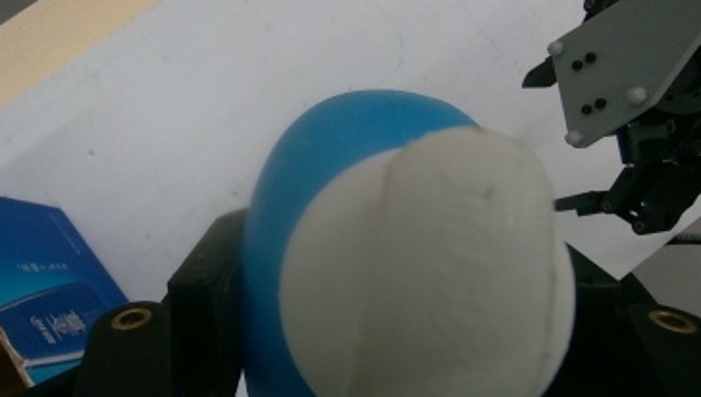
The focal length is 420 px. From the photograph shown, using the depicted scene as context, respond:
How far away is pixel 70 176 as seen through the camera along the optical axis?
0.40m

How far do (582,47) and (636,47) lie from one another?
2.5 cm

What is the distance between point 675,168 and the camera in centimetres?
23.0

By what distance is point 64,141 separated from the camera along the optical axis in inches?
15.66

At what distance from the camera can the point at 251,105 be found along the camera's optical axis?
0.41 m

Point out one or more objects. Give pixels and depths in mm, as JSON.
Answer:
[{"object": "blue box", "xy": [27, 276], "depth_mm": 277}]

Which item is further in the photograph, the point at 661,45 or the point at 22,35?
the point at 22,35

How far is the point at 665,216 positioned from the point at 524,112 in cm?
20.5

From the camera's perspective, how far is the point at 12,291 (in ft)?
0.83

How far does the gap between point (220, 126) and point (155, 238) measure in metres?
0.13

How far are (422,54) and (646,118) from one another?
264mm

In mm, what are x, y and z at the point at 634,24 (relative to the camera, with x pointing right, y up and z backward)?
(125, 77, -192)

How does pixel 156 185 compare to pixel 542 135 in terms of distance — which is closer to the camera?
pixel 156 185

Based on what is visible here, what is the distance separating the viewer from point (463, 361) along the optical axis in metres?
0.06

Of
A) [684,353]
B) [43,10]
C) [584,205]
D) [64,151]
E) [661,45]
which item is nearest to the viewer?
[684,353]

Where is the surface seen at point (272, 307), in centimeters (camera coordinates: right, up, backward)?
(-1.4, -1.9, -7.1)

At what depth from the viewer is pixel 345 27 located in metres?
0.43

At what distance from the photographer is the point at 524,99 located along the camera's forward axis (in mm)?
437
